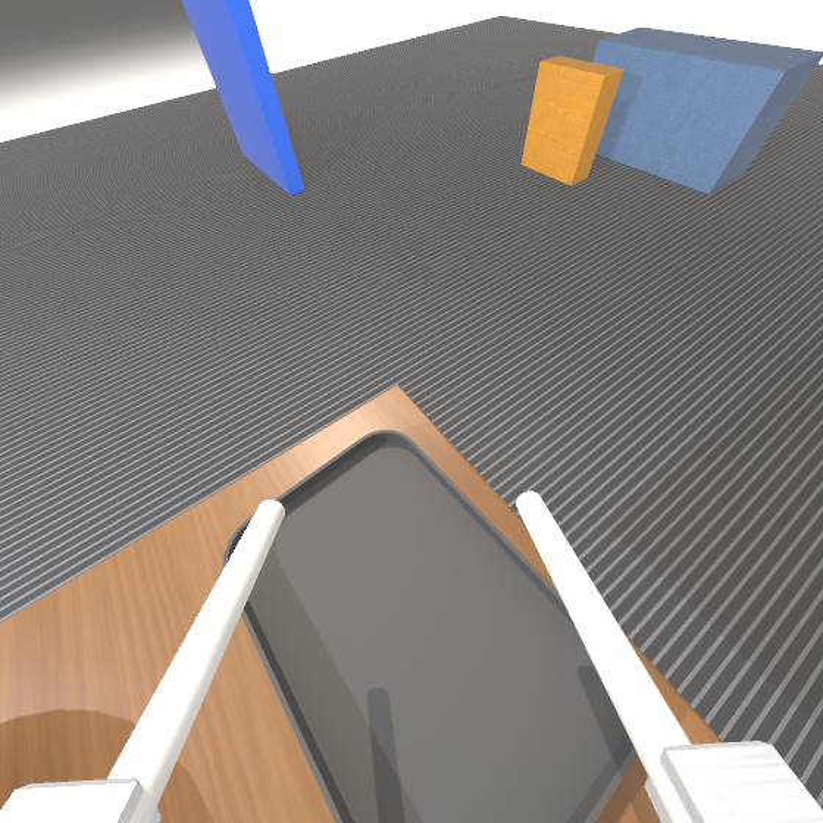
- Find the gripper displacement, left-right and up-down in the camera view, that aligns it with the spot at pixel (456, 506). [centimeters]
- 3.6 cm to the right and 6.1 cm down, roughly.
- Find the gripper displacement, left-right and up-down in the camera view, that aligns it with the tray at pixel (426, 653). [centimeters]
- 1.2 cm to the right and 10.5 cm down, roughly.
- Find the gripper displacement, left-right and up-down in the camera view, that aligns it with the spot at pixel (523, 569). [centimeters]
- 7.1 cm to the right and 7.9 cm down, roughly.
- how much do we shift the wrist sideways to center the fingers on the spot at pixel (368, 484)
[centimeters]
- 2.3 cm to the left, roughly.
